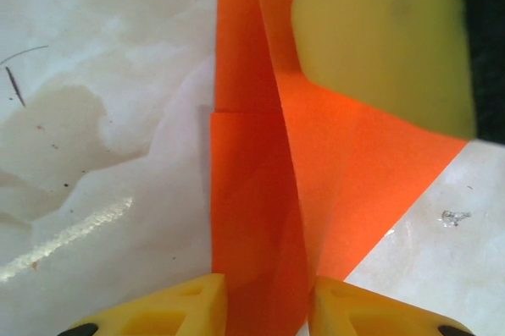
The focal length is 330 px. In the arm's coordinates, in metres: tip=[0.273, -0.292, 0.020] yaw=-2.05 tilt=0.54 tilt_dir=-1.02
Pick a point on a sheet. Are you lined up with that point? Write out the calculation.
Sheet: pixel (255, 176)
Where the gripper would land: (266, 288)
Error right in the image ≈ -0.003 m
Error up in the image ≈ 0.032 m
Image right, in the arm's axes = (cos(yaw), sin(yaw)) = (cos(-2.05), sin(-2.05)) = (-0.461, -0.887)
Image up, in the arm's axes = (-sin(yaw), cos(yaw)) = (0.887, -0.461)
Move = error right × image right + error up × image up = -0.003 × (-0.461, -0.887) + 0.032 × (0.887, -0.461) = (0.030, -0.012) m
New position = tip + move = (0.273, -0.292) + (0.030, -0.012) = (0.303, -0.304) m
Length of the move = √(0.030² + (-0.012)²) = 0.032 m
Lined up (within 0.02 m)? 0.032 ≥ 0.02, so no
